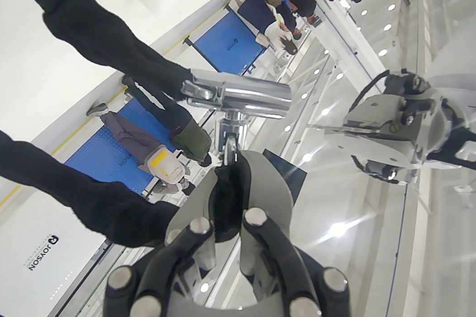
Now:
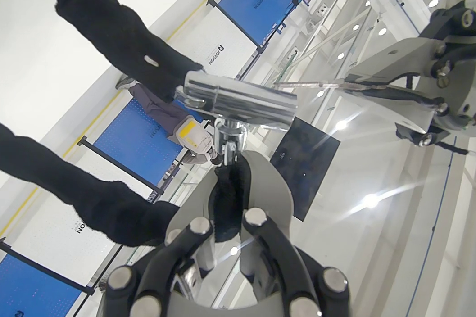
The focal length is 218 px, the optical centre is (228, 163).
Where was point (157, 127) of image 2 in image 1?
[127, 156]
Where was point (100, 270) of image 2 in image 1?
[52, 315]
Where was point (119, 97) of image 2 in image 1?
[89, 123]
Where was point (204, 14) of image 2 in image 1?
[180, 51]
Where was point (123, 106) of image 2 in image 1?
[92, 133]
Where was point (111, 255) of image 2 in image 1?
[65, 298]
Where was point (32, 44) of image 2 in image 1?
[12, 65]
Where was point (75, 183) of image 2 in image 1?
moved
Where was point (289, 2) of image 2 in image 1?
[258, 47]
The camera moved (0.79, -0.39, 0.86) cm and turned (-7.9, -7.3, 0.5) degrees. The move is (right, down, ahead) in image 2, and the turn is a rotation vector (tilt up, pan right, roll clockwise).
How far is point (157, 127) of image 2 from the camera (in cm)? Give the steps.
In image 1: (127, 156)
Lens distortion: small
Corrected for the turn = (127, 156) rotated by (7.9, 7.3, -0.5) degrees = (158, 127)
Shift in x = 158 - 157 = 1 px, too small to triangulate
Depth ≈ 289.7 cm
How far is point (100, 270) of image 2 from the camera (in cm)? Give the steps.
In image 1: (52, 315)
Lens distortion: too large to triangulate
Depth ≈ 263.2 cm
